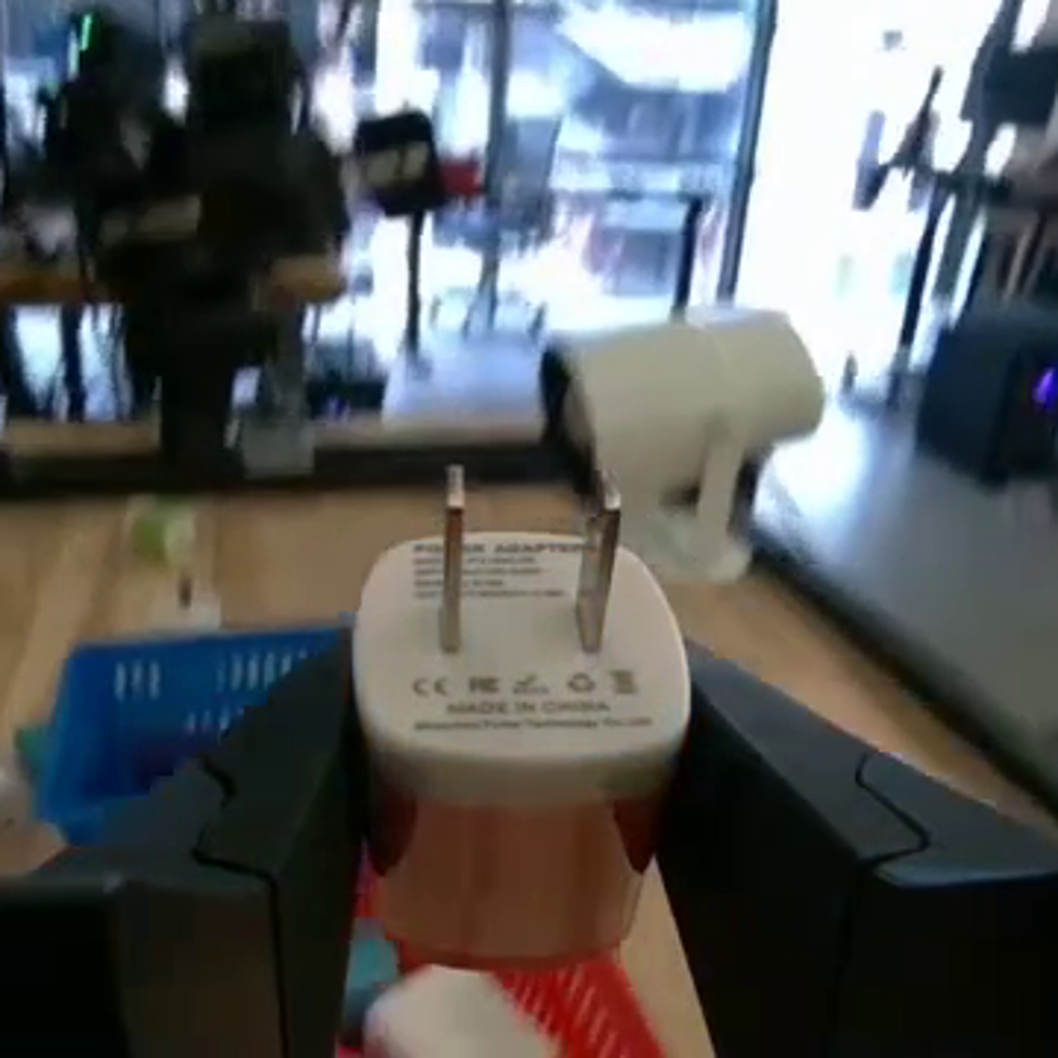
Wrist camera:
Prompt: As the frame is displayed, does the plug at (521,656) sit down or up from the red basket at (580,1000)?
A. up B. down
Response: A

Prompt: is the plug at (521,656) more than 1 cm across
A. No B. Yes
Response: B

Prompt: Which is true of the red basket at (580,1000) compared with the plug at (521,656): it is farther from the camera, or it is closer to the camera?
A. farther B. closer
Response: A

